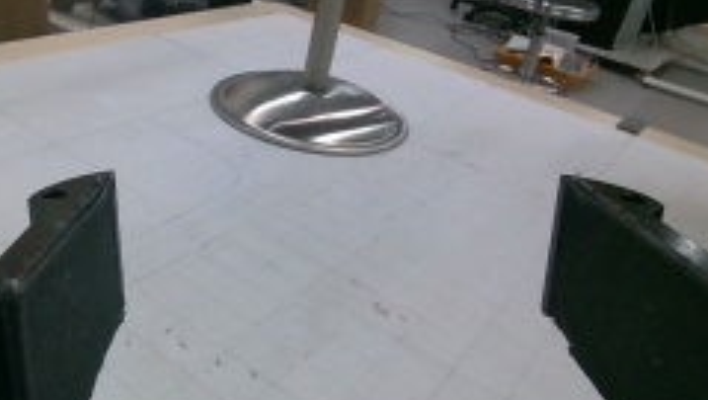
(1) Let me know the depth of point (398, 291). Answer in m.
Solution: Roughly 0.310 metres
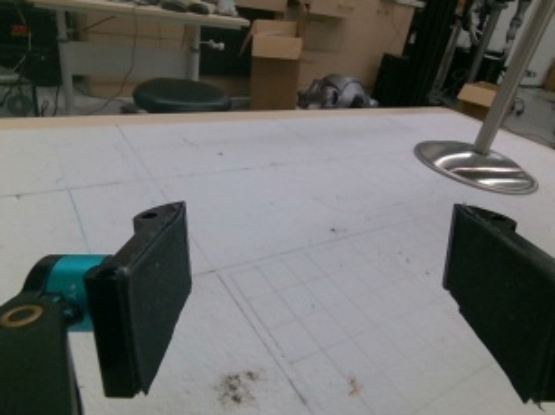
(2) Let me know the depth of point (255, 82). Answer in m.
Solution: Roughly 2.362 metres
